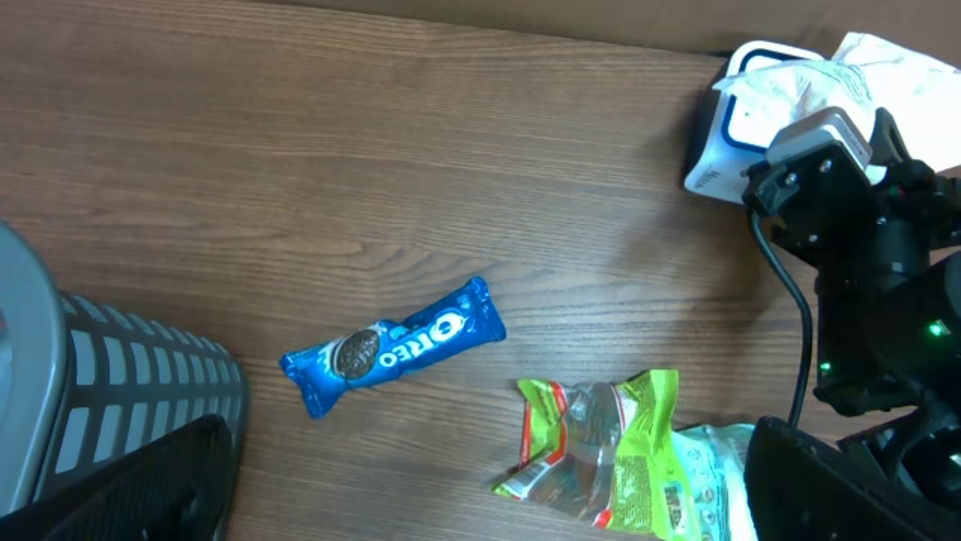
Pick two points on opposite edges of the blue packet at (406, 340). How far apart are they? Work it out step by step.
Actual size ≈ 18.2 cm
Edge pixels: (299, 387), (492, 304)
Size in the image = √((492 - 299)² + (387 - 304)²) = 210 px
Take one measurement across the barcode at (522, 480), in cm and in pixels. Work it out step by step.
Actual size ≈ 3.5 cm
Edge pixels: (512, 493), (539, 461)
Size in the image = √((539 - 512)² + (493 - 461)²) = 42 px
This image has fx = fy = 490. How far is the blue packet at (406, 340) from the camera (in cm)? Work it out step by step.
Distance = focal length · actual size / size in the image = 490 · 18.2 / 210 = 42.5 cm
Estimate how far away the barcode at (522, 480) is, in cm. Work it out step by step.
Distance = focal length · actual size / size in the image = 490 · 3.5 / 42 = 40.8 cm
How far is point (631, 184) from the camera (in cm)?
48.9
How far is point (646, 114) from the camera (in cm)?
50.4
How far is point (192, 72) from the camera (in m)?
0.513
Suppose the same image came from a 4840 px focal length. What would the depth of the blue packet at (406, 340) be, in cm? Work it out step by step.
Distance = focal length · actual size / size in the image = 4840 · 18.2 / 210 = 419.5 cm
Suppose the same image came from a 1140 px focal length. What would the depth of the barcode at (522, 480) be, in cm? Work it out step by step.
Distance = focal length · actual size / size in the image = 1140 · 3.5 / 42 = 95.0 cm
